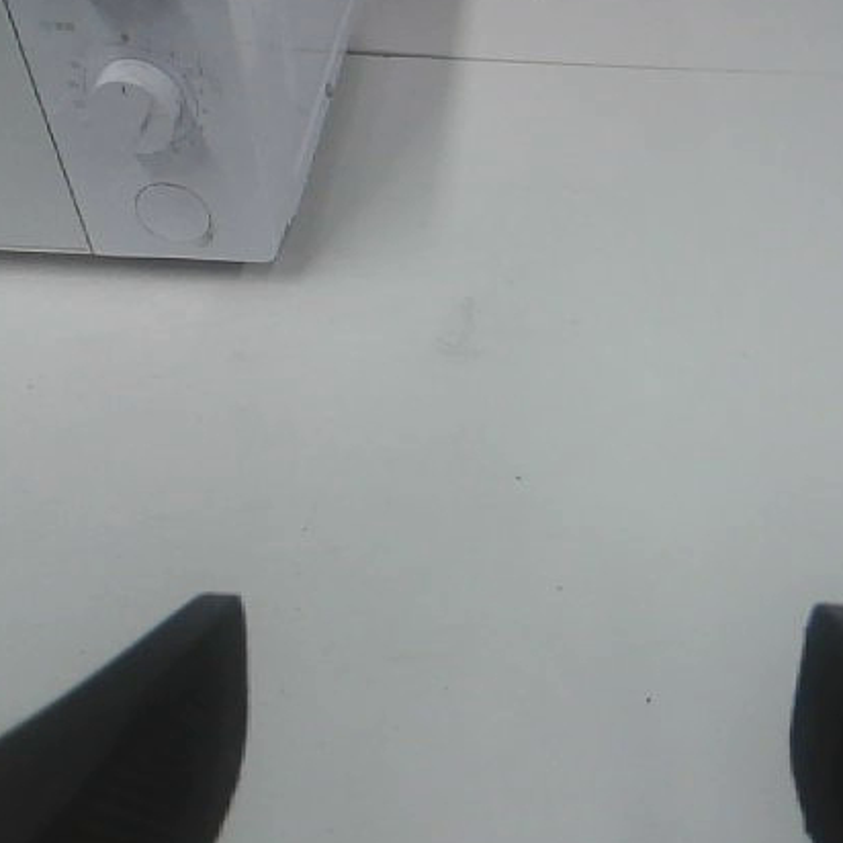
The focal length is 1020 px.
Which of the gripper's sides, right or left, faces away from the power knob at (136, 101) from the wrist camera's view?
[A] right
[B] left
[A]
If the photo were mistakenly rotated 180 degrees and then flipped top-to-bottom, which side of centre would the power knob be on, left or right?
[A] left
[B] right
[B]
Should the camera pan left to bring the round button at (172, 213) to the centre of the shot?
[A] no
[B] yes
[B]
